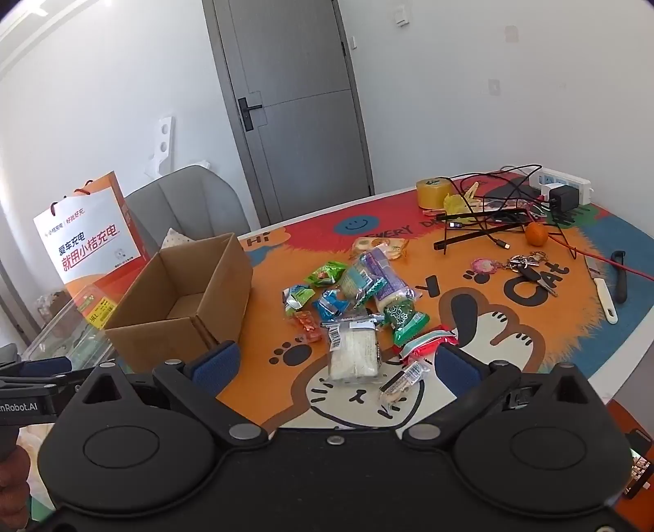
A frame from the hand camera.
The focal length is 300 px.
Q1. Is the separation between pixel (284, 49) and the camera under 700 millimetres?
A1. No.

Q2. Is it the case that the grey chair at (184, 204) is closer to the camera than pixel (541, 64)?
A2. No.

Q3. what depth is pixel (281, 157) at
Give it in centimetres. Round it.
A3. 196

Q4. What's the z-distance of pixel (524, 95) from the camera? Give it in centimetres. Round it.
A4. 63

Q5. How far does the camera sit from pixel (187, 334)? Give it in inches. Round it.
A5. 12

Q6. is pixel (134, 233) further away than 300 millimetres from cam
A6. Yes.

